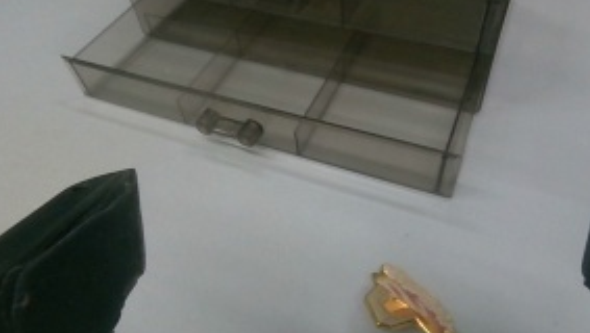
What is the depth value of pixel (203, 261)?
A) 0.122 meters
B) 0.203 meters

B

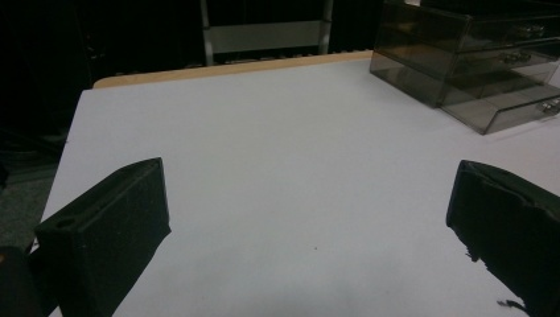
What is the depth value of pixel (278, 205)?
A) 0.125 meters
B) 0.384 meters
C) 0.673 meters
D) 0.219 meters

D

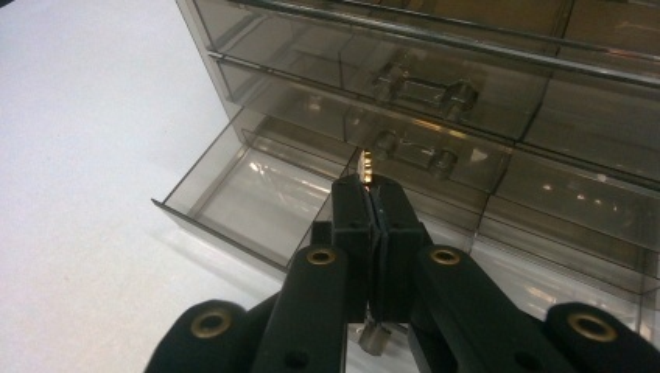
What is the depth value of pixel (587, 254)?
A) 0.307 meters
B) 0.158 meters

B

